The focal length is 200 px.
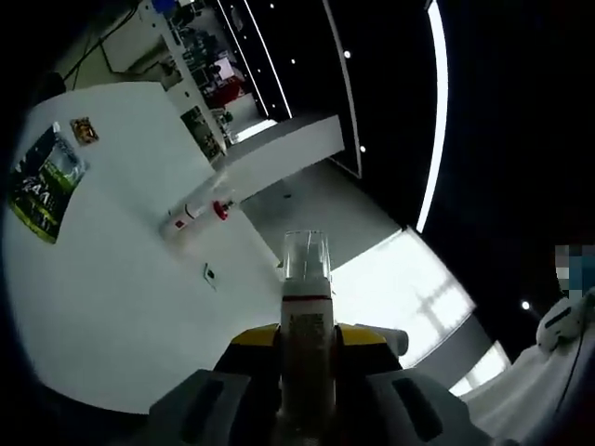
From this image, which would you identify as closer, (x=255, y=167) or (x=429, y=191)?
(x=429, y=191)

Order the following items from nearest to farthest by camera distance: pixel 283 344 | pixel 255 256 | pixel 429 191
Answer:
1. pixel 283 344
2. pixel 255 256
3. pixel 429 191

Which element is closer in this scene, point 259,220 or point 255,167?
point 255,167

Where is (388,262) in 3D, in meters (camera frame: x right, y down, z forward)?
(1.172, 0.386, 2.647)

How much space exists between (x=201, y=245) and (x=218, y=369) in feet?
1.574

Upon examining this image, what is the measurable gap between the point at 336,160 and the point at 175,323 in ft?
13.423

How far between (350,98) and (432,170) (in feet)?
5.361

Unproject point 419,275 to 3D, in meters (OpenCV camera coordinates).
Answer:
(1.610, 0.567, 2.431)

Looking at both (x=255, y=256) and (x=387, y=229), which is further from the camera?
(x=387, y=229)

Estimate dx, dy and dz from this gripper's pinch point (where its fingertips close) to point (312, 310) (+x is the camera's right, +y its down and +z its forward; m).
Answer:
(0.006, -0.011, -0.026)

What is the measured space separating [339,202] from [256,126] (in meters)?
4.168

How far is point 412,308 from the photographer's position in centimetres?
221.4

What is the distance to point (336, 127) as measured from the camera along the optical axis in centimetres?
281.1

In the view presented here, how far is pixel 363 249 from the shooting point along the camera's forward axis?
2824 mm

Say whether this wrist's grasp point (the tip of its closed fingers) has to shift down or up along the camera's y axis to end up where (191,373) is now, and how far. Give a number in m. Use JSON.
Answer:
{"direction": "down", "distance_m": 0.148}

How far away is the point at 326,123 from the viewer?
8.817ft

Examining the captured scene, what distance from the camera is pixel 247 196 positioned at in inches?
118.88

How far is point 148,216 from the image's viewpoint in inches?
11.30

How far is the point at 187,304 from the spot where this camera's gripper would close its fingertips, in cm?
28.0

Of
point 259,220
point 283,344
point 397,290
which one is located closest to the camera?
point 283,344

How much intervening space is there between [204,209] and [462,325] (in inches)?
121.48

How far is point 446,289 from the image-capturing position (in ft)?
7.239

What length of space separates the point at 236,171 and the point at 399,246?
266.7 centimetres

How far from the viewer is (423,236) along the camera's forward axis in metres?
2.703

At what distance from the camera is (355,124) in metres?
2.663

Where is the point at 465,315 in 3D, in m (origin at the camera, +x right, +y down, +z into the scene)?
(2.232, 1.123, 1.918)

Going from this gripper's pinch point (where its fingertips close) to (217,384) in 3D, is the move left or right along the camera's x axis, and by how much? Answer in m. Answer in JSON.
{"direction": "left", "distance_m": 0.029}
